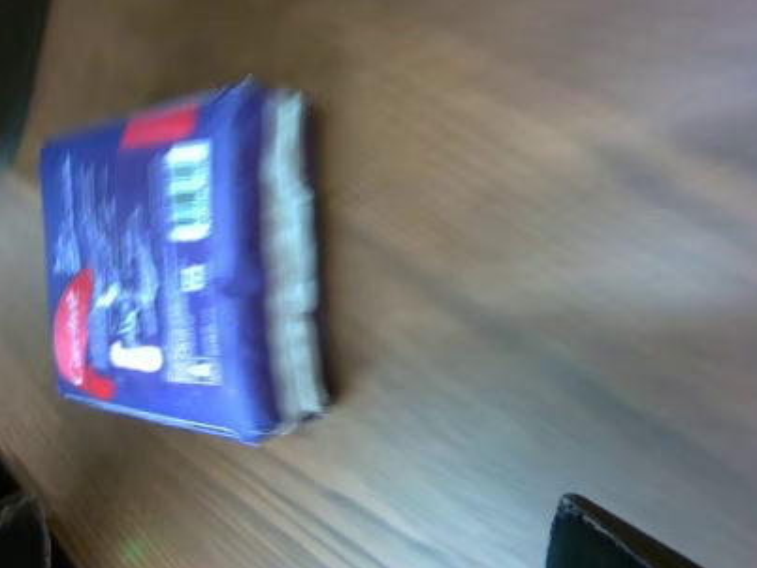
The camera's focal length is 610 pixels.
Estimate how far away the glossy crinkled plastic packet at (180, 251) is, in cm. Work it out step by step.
Real size ~ 12.0 cm
Edges: (170, 105), (193, 428)
Apparent size = sqrt((193 - 170)**2 + (428 - 105)**2) = 324 px
Depth = focal length * real size / apparent size = 610 * 12.0 / 324 = 22.6 cm
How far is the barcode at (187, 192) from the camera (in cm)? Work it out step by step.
Real size ~ 3.4 cm
Edges: (187, 143), (187, 239)
Apparent size = 239 - 143 = 96 px
Depth = focal length * real size / apparent size = 610 * 3.4 / 96 = 21.6 cm
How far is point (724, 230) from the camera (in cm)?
17.0
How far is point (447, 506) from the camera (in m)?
0.231
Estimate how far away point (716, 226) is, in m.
0.171
